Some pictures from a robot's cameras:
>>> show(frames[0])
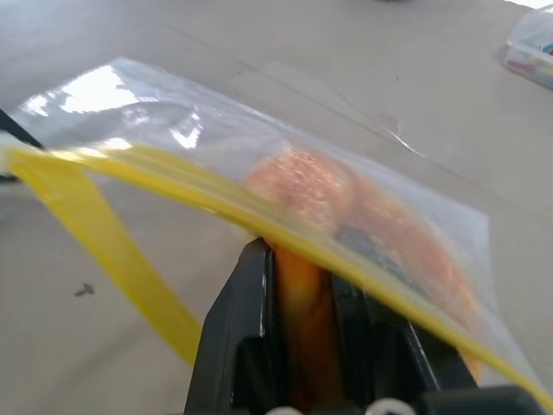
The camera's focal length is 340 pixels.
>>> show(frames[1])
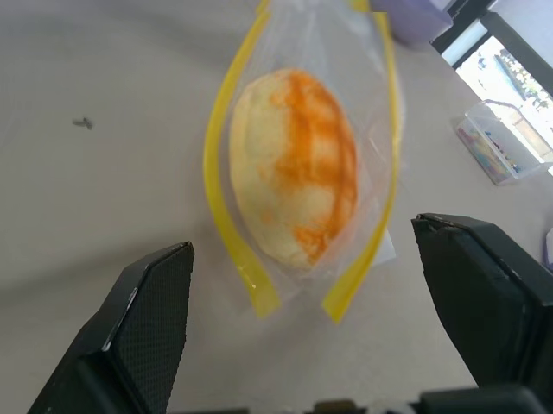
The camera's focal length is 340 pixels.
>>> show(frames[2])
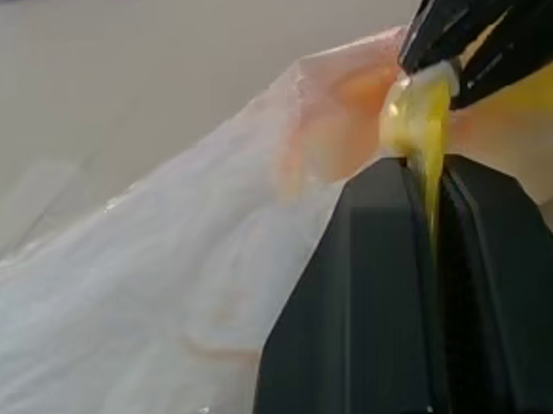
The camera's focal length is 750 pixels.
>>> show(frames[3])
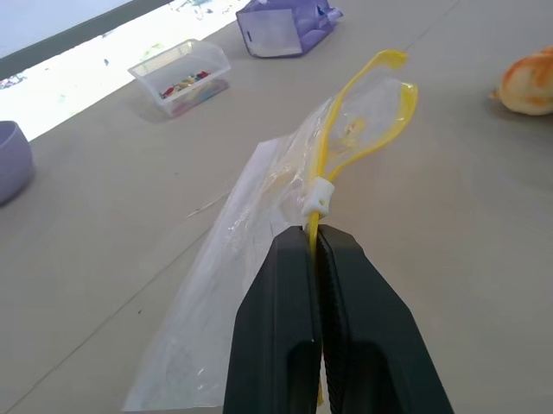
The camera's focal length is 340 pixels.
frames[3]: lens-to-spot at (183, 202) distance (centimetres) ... 27
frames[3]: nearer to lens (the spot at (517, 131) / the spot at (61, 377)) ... spot at (61, 377)
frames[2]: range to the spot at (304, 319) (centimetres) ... 7
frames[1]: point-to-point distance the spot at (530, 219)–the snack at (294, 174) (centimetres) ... 36
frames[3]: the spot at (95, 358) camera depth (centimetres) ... 19
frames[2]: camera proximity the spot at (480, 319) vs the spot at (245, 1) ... spot at (480, 319)
